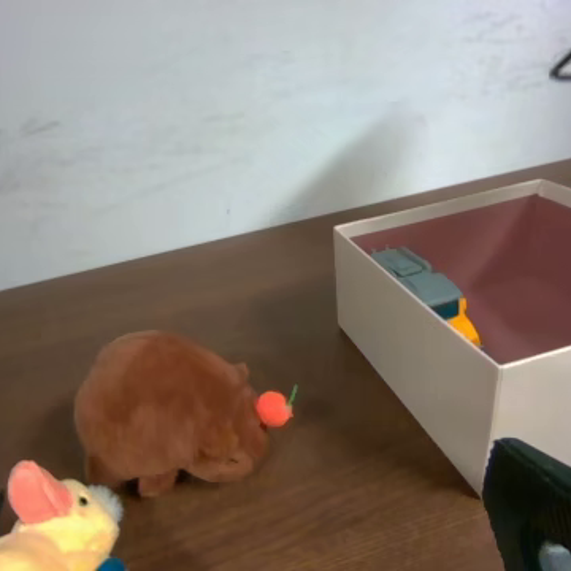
Question: Moving from the brown plush at pixel column 168, row 421 to the yellow plush at pixel column 62, row 536, does the horizontal pixel coordinate increase?
Answer: No

Question: If objects in the photo were listed from top to bottom, which of the yellow plush at pixel column 62, row 536 or the brown plush at pixel column 168, row 421 would come earlier?
Answer: The brown plush

Question: For a viewer looking at a mirror reflection of this photo, which item sits on the left-hand side, the brown plush at pixel column 168, row 421 or the yellow plush at pixel column 62, row 536?
Answer: The brown plush

